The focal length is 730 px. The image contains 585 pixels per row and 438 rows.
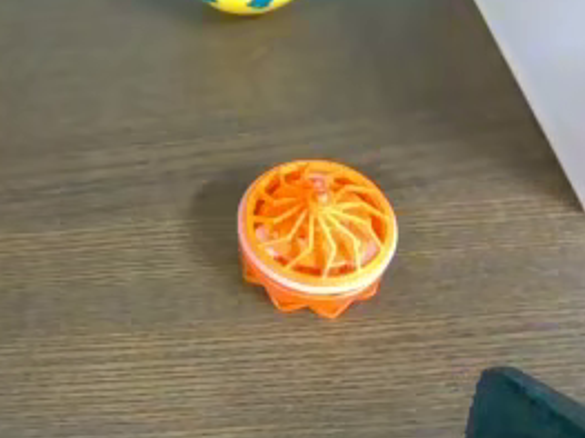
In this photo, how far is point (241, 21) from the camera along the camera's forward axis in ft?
1.126

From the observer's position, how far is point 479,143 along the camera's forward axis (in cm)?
30.8

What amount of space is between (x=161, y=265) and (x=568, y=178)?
15.8cm

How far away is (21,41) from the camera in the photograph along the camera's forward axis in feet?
1.065

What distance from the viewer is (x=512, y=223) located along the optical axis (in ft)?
0.938

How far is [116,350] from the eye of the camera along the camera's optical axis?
9.45 inches

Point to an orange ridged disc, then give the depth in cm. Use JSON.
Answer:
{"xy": [314, 230], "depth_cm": 24.3}

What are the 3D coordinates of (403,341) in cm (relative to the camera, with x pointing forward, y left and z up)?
(25.4, -3.4, -3.9)

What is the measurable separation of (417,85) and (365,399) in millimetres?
145

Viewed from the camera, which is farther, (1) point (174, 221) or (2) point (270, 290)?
(1) point (174, 221)

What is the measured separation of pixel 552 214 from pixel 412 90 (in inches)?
2.98

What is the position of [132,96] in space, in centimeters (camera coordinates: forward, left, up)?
(30.8, 7.0, 5.3)

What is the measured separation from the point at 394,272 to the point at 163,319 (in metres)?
0.083

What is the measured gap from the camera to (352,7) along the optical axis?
0.354 metres

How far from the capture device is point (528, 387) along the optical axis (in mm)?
94

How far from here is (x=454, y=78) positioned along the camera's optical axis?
329 mm

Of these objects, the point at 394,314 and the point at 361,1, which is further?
the point at 361,1

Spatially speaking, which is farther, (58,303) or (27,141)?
(27,141)
